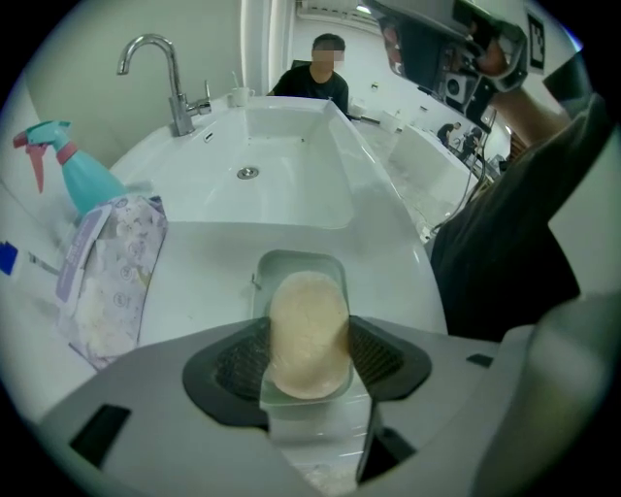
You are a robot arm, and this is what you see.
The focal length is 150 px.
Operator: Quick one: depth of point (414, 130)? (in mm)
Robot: 1308
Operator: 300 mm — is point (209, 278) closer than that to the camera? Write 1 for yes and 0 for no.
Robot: 1
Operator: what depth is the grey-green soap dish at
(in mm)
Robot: 134
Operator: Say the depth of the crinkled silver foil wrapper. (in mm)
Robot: not visible
